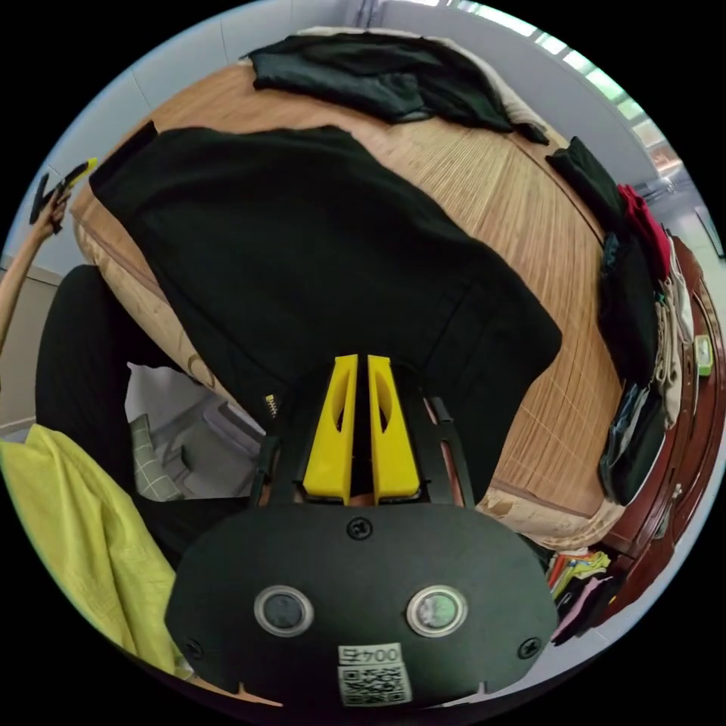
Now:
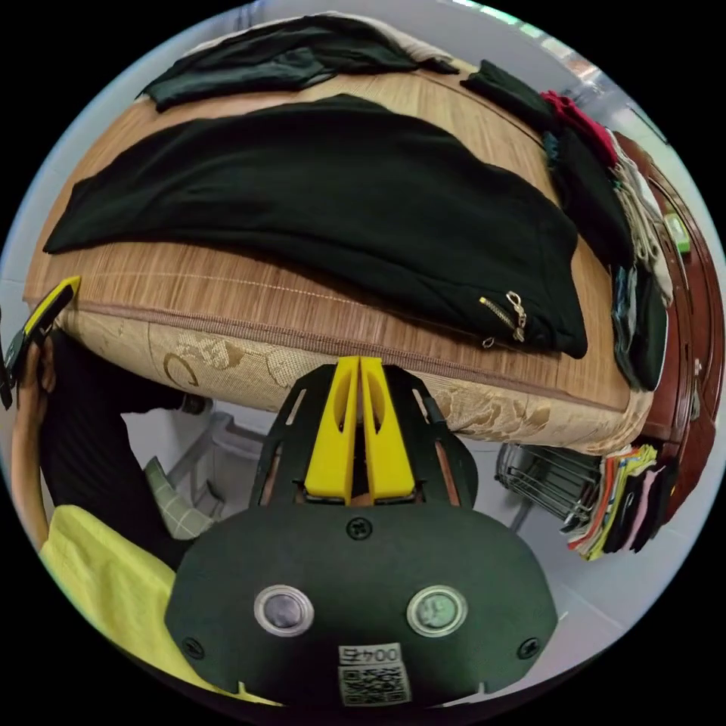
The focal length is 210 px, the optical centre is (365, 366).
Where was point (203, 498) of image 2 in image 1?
[172, 461]
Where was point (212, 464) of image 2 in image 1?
[192, 434]
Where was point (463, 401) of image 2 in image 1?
hidden
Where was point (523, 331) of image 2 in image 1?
moved
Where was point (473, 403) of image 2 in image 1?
hidden
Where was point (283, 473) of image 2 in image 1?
on the gripper
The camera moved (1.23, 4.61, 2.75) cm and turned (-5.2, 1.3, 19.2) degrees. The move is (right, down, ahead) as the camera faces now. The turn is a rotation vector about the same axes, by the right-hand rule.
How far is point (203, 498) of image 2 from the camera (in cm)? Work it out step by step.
Match in image 1: (172, 461)
Lens distortion: too large to triangulate
Depth by eye ≈ 60.0 cm
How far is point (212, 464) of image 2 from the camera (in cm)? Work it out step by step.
Match in image 1: (192, 434)
Lens distortion: too large to triangulate
Depth by eye ≈ 66.7 cm
